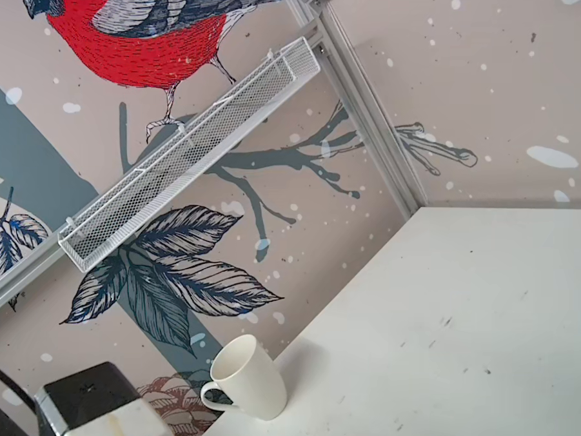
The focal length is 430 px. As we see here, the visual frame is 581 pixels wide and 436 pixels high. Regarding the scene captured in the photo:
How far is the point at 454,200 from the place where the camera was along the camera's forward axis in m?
0.838

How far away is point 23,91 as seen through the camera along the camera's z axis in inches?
23.77

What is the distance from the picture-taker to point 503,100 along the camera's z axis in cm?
66.5

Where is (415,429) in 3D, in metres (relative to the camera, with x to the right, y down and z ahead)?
(0.135, 0.218, 0.470)

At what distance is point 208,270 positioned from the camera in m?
0.737

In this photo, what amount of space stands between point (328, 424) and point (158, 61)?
558 mm

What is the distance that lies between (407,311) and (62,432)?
56.6 centimetres

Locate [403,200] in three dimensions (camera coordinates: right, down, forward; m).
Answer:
(0.218, -0.025, 0.906)

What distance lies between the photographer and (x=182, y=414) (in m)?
0.719

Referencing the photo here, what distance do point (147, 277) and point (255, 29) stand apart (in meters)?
0.422

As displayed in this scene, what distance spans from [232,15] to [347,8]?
0.186m

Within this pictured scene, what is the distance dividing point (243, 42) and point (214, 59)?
0.190ft

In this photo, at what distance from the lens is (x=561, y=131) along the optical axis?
2.058 ft

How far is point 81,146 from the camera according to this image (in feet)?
2.102

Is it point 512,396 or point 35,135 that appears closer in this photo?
point 512,396

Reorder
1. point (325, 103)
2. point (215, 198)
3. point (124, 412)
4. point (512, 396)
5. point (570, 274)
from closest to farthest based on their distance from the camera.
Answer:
1. point (124, 412)
2. point (512, 396)
3. point (570, 274)
4. point (215, 198)
5. point (325, 103)

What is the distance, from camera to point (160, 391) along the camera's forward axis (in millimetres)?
701

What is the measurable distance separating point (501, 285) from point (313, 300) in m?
0.346

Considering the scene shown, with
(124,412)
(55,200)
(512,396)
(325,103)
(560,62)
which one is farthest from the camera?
(325,103)

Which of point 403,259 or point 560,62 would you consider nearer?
point 560,62

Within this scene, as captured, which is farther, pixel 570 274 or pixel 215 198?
pixel 215 198

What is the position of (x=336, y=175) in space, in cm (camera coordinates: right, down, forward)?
(8.1, -6.9, 84.8)

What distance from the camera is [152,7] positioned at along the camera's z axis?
27.04 inches
